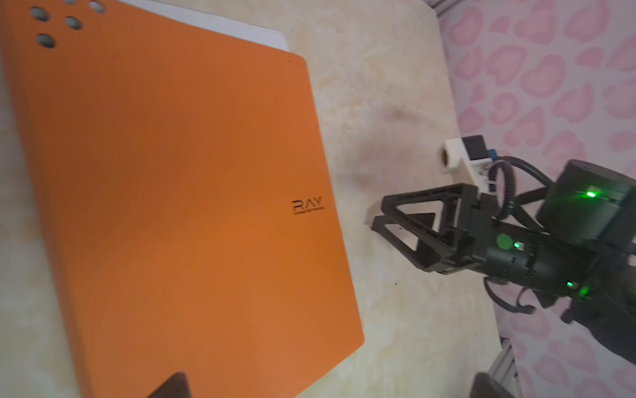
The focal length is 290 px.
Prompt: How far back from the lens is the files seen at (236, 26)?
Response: ~0.297 m

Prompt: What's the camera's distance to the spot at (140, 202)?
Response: ~0.204 m

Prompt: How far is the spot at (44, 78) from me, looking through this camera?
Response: ~0.188 m

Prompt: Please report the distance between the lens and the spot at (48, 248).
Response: ~0.172 m

